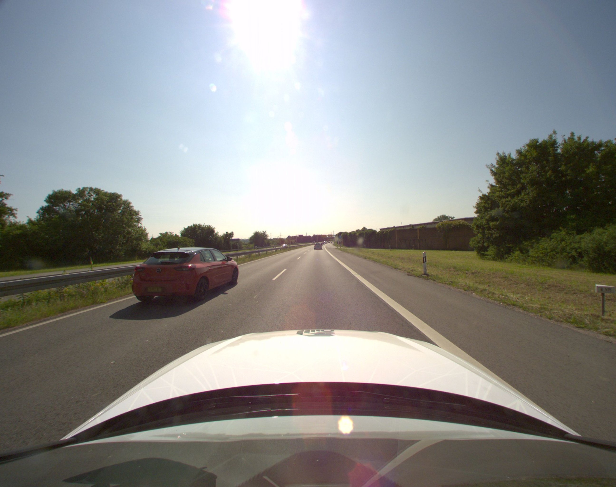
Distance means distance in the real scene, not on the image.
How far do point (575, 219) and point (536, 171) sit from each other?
5084 mm

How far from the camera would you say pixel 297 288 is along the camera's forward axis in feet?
25.3

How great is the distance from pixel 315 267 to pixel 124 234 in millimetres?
29719

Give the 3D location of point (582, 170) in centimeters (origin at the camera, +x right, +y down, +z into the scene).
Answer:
(2224, -579, 1896)

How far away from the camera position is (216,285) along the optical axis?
7164mm

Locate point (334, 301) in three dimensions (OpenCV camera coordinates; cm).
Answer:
(58, 150, 589)

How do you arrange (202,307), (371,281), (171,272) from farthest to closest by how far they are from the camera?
(371,281)
(202,307)
(171,272)

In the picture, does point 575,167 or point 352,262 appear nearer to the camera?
point 352,262

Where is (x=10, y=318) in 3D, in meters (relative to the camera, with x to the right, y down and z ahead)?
(-6.20, 1.54, 4.74)

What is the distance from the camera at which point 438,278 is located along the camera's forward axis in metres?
8.99

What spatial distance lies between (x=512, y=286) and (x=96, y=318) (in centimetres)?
1246

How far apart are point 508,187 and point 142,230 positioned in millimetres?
46122

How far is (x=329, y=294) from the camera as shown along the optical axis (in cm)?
684

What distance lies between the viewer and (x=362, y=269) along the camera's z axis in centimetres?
1278

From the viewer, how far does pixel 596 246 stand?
47.9 feet

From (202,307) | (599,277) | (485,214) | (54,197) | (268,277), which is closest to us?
(202,307)

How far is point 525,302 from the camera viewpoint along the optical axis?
5417 mm

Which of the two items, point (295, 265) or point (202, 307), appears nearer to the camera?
point (202, 307)

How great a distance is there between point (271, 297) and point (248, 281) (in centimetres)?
318

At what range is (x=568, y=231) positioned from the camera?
17018 millimetres

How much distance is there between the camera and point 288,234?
54595 millimetres

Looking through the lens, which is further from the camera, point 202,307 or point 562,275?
point 562,275

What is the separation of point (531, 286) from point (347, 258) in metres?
13.9
